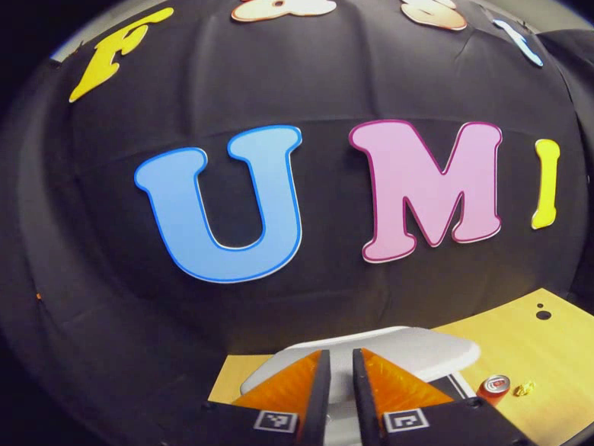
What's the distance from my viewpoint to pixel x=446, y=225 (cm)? around 44.9 cm
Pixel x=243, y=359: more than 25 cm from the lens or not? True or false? true
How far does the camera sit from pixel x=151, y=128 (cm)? around 39.4 cm
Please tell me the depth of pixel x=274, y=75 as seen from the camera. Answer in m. around 0.385 m
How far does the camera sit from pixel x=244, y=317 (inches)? around 20.6 in
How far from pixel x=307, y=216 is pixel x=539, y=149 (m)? around 0.680 m
